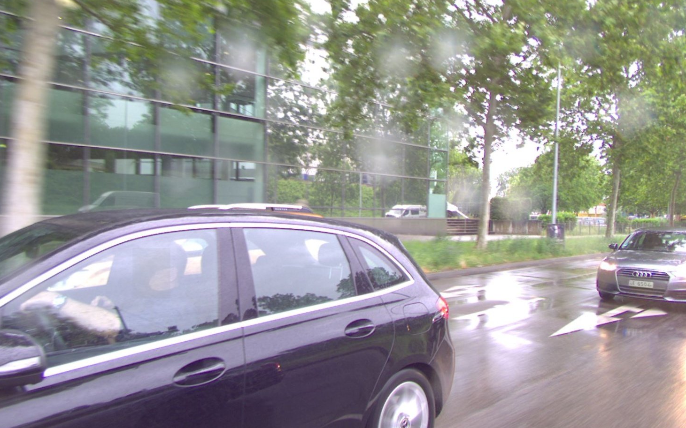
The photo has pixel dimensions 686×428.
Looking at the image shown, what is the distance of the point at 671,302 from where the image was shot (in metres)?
8.37

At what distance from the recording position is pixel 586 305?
8394 millimetres

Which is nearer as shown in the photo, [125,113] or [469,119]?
[125,113]

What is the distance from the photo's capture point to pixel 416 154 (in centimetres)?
4068

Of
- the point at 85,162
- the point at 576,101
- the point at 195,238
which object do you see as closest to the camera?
the point at 195,238

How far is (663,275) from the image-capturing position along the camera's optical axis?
8.39 meters

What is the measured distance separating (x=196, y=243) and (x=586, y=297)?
9.18 meters

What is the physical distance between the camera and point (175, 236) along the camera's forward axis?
1918 mm

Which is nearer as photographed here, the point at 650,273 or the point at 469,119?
the point at 650,273

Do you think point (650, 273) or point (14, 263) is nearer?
point (14, 263)

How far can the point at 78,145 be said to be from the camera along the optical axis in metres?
15.9

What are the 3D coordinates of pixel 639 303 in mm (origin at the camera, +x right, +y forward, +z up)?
(5310, 8831, -1554)

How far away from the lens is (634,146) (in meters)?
27.1

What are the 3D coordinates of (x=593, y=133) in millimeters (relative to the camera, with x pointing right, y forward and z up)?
(13858, 27126, 4296)

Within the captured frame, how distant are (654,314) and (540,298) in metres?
1.70

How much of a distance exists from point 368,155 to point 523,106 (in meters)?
18.7

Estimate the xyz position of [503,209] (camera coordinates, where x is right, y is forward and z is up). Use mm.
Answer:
(12444, 37529, 353)

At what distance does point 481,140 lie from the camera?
21741 mm

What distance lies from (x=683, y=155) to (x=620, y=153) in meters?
13.2

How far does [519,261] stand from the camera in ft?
50.8

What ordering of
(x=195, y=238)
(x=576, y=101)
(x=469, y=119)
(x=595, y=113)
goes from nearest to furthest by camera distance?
(x=195, y=238)
(x=469, y=119)
(x=595, y=113)
(x=576, y=101)

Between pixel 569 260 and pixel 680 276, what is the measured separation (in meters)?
9.81

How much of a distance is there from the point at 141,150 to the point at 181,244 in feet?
56.6
